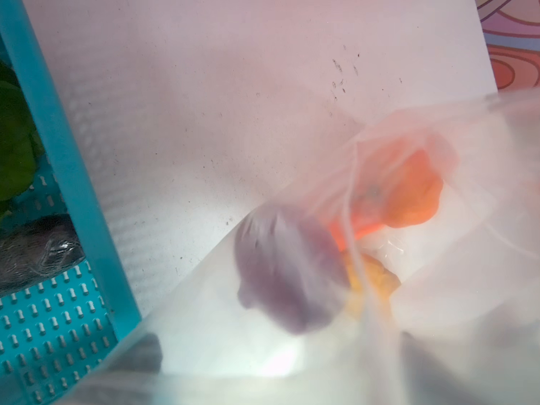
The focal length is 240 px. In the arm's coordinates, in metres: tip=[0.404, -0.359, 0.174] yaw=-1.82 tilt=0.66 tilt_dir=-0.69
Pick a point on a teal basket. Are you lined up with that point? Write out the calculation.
Teal basket: at (11, 353)
Spot straight below the gripper: (223, 286)
Error right in the image ≈ -0.162 m
Error up in the image ≈ -0.039 m
Image right, in the arm's axes = (cos(yaw), sin(yaw)) = (cos(-1.82), sin(-1.82)) = (-0.247, -0.969)
Image up, in the arm's axes = (-sin(yaw), cos(yaw)) = (0.969, -0.247)
Move = error right * image right + error up * image up = -0.162 * (-0.247, -0.969) + (-0.039) * (0.969, -0.247) = (0.002, 0.167) m
Goal = tip + move = (0.404, -0.359) + (0.002, 0.167) = (0.406, -0.192) m
Length of the move = sqrt(0.002^2 + 0.167^2) = 0.167 m
Lined up (within 0.02 m)? 0.167 >= 0.02, so no
